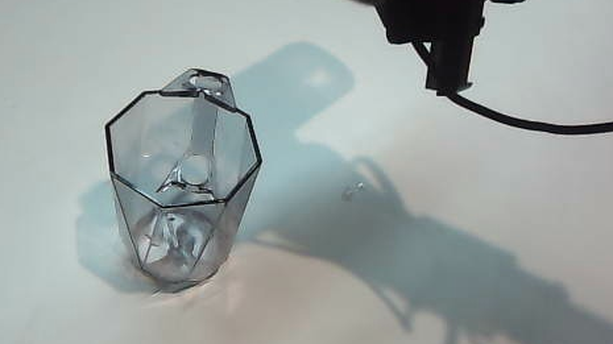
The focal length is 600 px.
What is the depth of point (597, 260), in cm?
42.6
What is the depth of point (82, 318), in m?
0.357
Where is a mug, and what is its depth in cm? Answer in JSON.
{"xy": [185, 187], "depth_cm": 39.2}
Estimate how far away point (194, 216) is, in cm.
29.7
